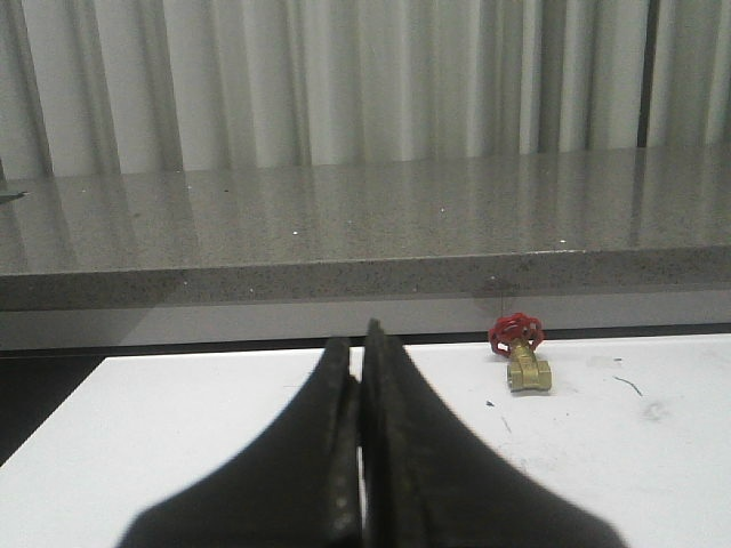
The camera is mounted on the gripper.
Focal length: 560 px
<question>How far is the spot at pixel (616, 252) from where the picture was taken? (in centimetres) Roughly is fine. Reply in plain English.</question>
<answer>From the lens, the spot at pixel (616, 252) is about 55 centimetres away.</answer>
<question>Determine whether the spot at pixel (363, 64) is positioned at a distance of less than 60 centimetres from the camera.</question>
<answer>nope</answer>
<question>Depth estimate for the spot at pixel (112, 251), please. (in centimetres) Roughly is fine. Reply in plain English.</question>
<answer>The spot at pixel (112, 251) sits 65 centimetres from the camera.</answer>
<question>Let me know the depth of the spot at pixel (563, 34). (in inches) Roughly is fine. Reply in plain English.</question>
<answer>From the viewpoint of this photo, the spot at pixel (563, 34) is 44 inches away.</answer>
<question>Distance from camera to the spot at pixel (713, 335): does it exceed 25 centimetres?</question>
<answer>yep</answer>
